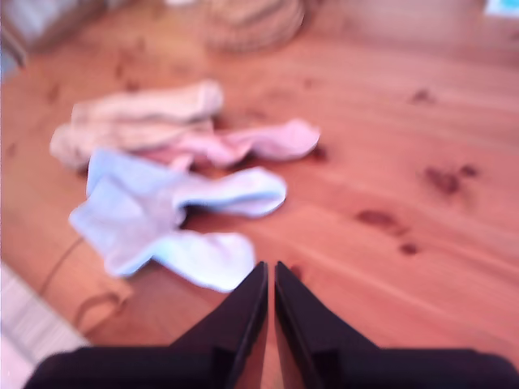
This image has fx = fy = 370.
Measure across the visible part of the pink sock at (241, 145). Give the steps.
Real size ≈ 21.9 cm
Opposite edges: (145, 158), (319, 136)
Size in the image = √((319 - 145)² + (158 - 136)²) = 175 px
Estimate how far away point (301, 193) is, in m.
0.390
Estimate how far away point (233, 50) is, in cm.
58.9
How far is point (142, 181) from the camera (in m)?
0.429
